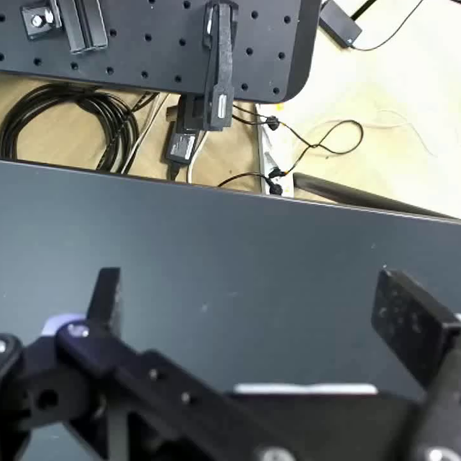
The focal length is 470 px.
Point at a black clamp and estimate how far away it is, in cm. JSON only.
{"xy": [80, 26], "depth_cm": 38.0}
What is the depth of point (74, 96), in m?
1.168
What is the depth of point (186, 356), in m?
0.486
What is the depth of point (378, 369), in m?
0.523
